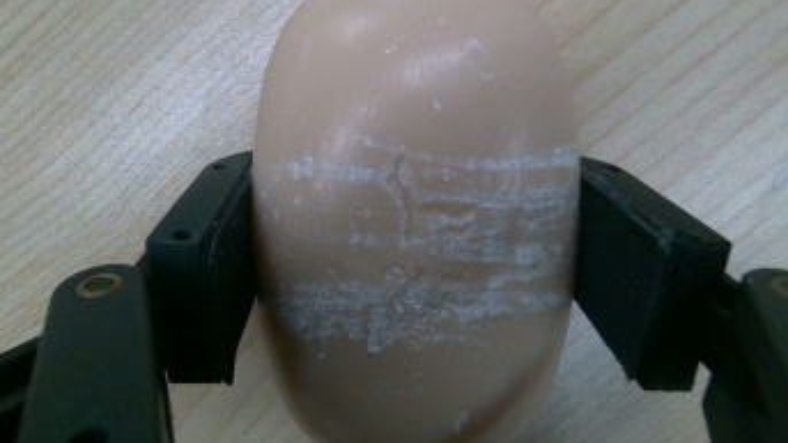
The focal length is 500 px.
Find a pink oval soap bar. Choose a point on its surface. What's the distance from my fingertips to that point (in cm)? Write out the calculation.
Where the fingertips would meet: pixel (403, 190), depth ~ 11.2 cm
Pink oval soap bar: pixel (416, 157), depth ~ 6.9 cm
Forward = object depth - fingertip depth = 6.9 - 11.2 = -4.3 cm
Right of the fingertips ~ -0.2 cm
Down from the fingertips ~ -0.5 cm
Total distance = sqrt(forward**2 + right**2 + down**2) = sqrt((-4.3)**2 + (-0.2)**2 + (-0.5)**2) = 4.3 cm
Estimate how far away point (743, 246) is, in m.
0.106
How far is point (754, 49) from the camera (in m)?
0.100
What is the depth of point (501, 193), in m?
0.071
